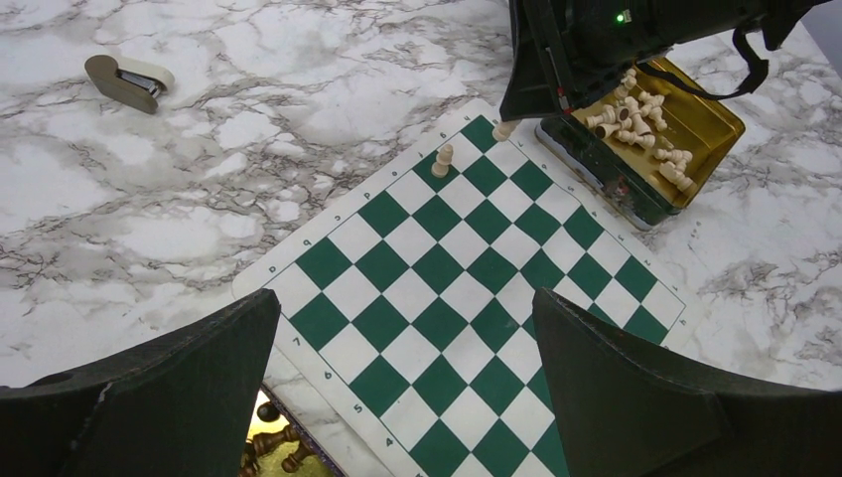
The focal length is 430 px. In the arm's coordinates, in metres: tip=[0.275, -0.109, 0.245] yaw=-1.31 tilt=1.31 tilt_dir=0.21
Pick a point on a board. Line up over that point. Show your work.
Board: pixel (404, 277)
Going straight down, the gripper lands at: (366, 380)
Gap right in the picture: about 0.030 m
Gap up in the picture: about 0.090 m
Picture right, in the arm's axes = (cos(yaw), sin(yaw)) = (cos(-1.31), sin(-1.31)) = (0.258, -0.966)
Picture up, in the arm's axes = (-sin(yaw), cos(yaw)) = (0.966, 0.258)
Move = gap right * picture right + gap up * picture up = 0.030 * (0.258, -0.966) + 0.090 * (0.966, 0.258) = (0.095, -0.006) m
Goal = tip + move = (0.275, -0.109) + (0.095, -0.006) = (0.370, -0.115) m
Length of the move = sqrt(0.095^2 + (-0.006)^2) = 0.095 m
Lined up already (within 0.02 m)? 0.095 >= 0.02, so no
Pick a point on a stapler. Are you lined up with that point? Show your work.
Stapler: pixel (130, 79)
Going straight down, the gripper lands at: (366, 380)
Gap right in the picture: about -0.230 m
Gap up in the picture: about 0.257 m
Picture right, in the arm's axes = (cos(yaw), sin(yaw)) = (cos(-1.31), sin(-1.31)) = (0.258, -0.966)
Picture up, in the arm's axes = (-sin(yaw), cos(yaw)) = (0.966, 0.258)
Move = gap right * picture right + gap up * picture up = -0.230 * (0.258, -0.966) + 0.257 * (0.966, 0.258) = (0.189, 0.288) m
Goal = tip + move = (0.275, -0.109) + (0.189, 0.288) = (0.464, 0.179) m
Length of the move = sqrt(0.189^2 + 0.288^2) = 0.344 m
Lined up (within 0.02 m)? 0.344 >= 0.02, so no
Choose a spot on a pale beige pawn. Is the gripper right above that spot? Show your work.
Pale beige pawn: pixel (443, 163)
Going straight down, the gripper lands at: (366, 380)
Gap right in the picture: about 0.064 m
Gap up in the picture: about 0.201 m
Picture right, in the arm's axes = (cos(yaw), sin(yaw)) = (cos(-1.31), sin(-1.31)) = (0.258, -0.966)
Picture up, in the arm's axes = (-sin(yaw), cos(yaw)) = (0.966, 0.258)
Move = gap right * picture right + gap up * picture up = 0.064 * (0.258, -0.966) + 0.201 * (0.966, 0.258) = (0.211, -0.010) m
Goal = tip + move = (0.275, -0.109) + (0.211, -0.010) = (0.486, -0.119) m
Length of the move = sqrt(0.211^2 + (-0.010)^2) = 0.211 m
Lined up (within 0.02 m)? 0.211 >= 0.02, so no
